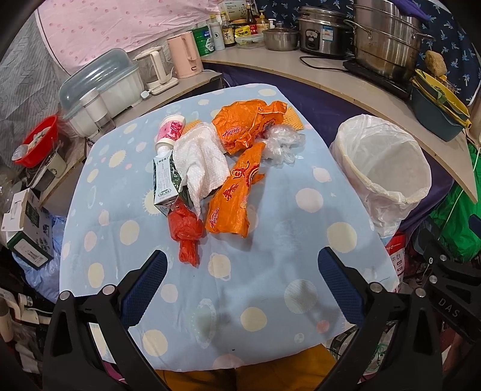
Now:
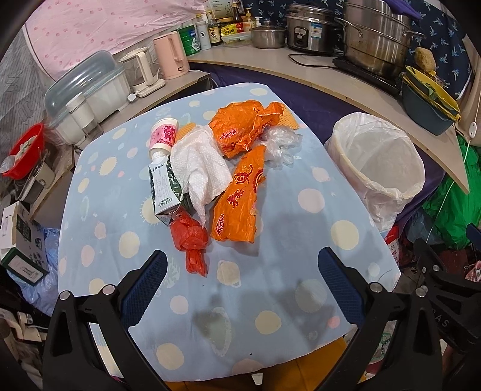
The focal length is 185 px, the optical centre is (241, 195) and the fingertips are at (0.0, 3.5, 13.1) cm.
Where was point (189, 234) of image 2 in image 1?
[183, 224]
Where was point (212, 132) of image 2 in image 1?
[214, 129]
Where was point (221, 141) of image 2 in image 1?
[223, 138]
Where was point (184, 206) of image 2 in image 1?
[183, 198]
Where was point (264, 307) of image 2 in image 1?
[252, 303]
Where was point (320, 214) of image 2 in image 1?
[318, 214]
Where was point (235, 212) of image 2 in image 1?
[227, 205]
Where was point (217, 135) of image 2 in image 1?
[220, 132]
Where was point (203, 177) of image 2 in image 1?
[200, 170]
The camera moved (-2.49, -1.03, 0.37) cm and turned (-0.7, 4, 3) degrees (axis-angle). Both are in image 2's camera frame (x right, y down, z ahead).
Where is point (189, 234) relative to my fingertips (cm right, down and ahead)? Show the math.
Match in image 1: (183, 224)
Lens distortion: small
Corrected for the turn = (183, 224) rotated by (0.7, -4, -3) degrees = (170, 226)
Parallax in x = 170 - 189 = -19 px
Pixels from centre = 170 - 241 = -71 px
Depth = (focal length * move right - pixels from centre * move ahead) / parallax = (185 * (-2.49) - (-71) * 0.37) / (-19) = (-460.65 - (-26.27)) / (-19) = -434.38 / (-19) = 22.9 cm
Right of the camera ~ -6.6 cm
Down from the camera ~ 5.1 cm
From the fingertips = (right, down, depth) - fingertips = (-6.6, 5.1, 22.9) - (0.0, 3.5, 13.1) = (-6.6, 1.6, 9.8) cm
If I closed now, would that point be between the fingertips? no
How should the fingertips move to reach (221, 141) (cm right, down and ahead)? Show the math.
Match in image 1: (223, 138)
Lens distortion: small
Corrected for the turn = (223, 138) rotated by (0.7, -4, -3) degrees = (207, 136)
Parallax in x = 207 - 221 = -14 px
Pixels from centre = 207 - 241 = -34 px
Depth = (focal length * move right - pixels from centre * move ahead) / parallax = (185 * (-2.49) - (-34) * 0.37) / (-14) = (-460.65 - (-12.58)) / (-14) = -448.07 / (-14) = 32.0 cm
Right of the camera ~ -3.6 cm
Down from the camera ~ -9.5 cm
From the fingertips = (right, down, depth) - fingertips = (-3.6, -9.5, 32.0) - (0.0, 3.5, 13.1) = (-3.6, -13.0, 18.9) cm
If I closed now, would that point be between the fingertips? no
